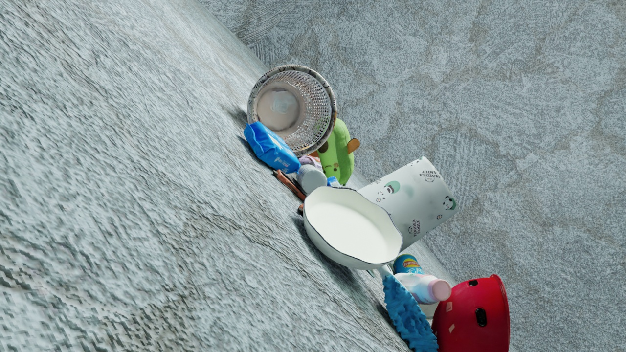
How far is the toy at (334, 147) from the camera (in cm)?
124.2
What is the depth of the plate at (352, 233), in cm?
86.1
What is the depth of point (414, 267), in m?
1.15
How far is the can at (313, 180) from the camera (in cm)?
105.9
